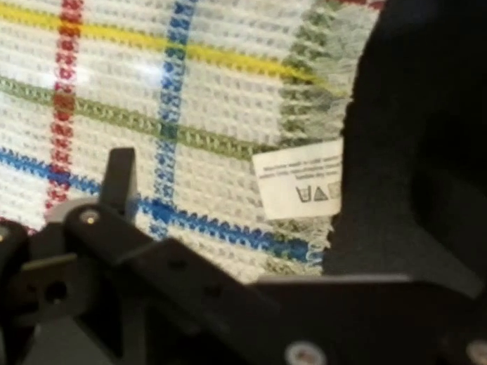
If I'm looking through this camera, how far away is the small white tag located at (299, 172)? 16.2 cm.
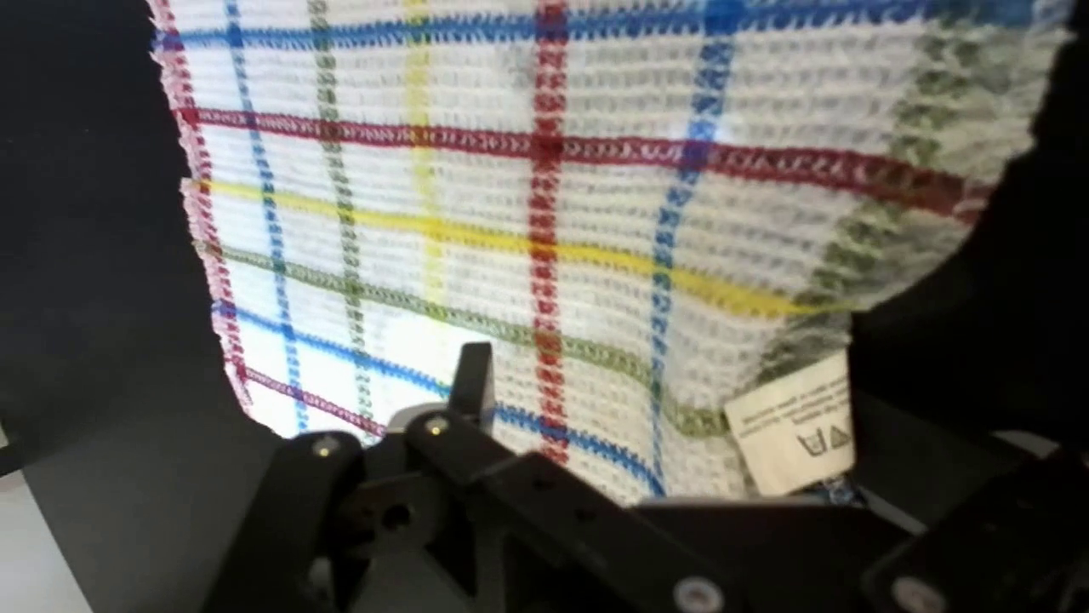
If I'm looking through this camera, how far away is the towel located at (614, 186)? 15.6 cm.
